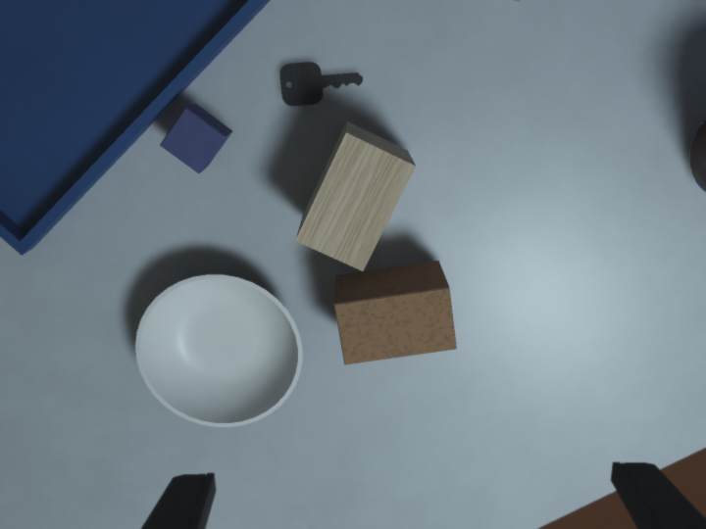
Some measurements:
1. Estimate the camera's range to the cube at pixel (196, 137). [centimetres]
43.2 centimeters
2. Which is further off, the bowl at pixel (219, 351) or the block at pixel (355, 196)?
the bowl
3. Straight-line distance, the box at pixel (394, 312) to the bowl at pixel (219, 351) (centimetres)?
14.1 centimeters
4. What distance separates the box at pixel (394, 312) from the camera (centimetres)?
43.7 centimeters
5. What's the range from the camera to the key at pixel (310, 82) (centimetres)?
44.7 centimeters
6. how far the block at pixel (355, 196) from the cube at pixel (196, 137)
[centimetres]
10.7 centimeters
